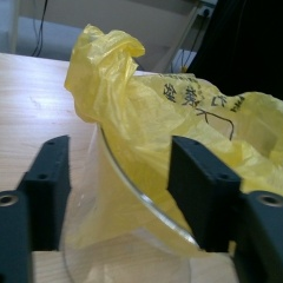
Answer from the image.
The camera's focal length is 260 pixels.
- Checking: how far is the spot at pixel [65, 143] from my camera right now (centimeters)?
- 9.7 centimeters
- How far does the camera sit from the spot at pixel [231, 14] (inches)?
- 57.8 inches
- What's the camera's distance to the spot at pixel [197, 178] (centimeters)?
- 8.5 centimeters
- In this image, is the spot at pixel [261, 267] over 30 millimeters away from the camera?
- Yes
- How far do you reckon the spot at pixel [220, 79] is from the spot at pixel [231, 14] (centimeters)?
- 34.4 centimeters
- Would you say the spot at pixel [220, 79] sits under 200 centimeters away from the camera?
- Yes
